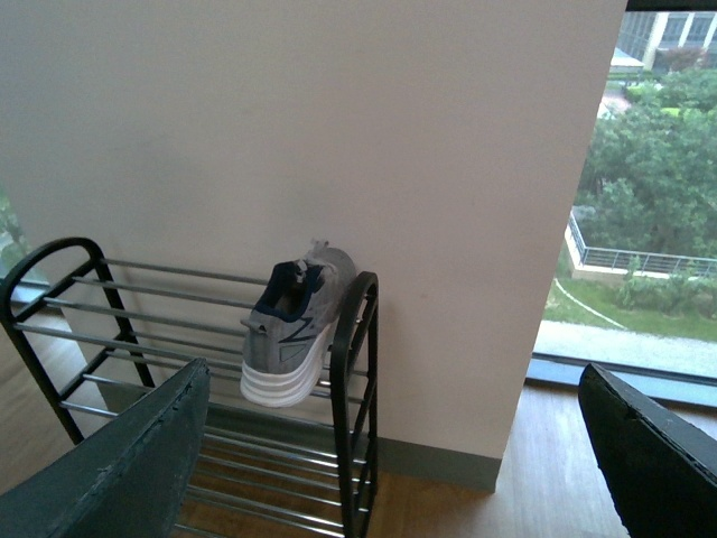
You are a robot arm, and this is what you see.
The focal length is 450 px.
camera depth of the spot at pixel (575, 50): 47.0 cm
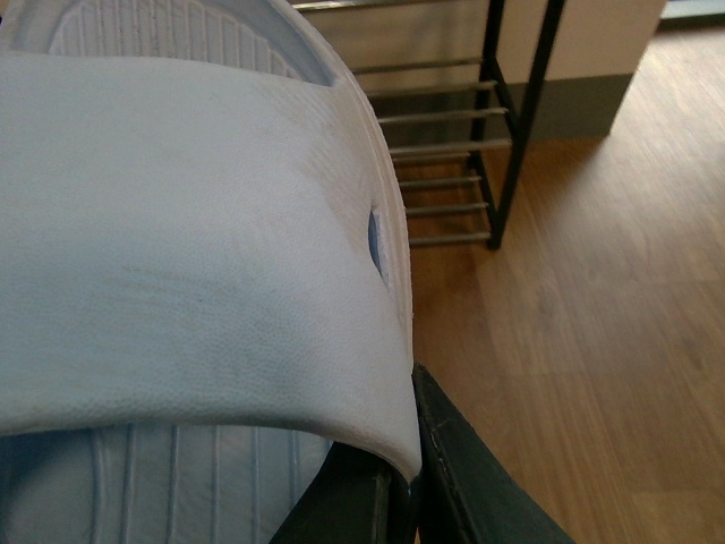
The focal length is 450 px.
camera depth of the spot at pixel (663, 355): 56.7 cm
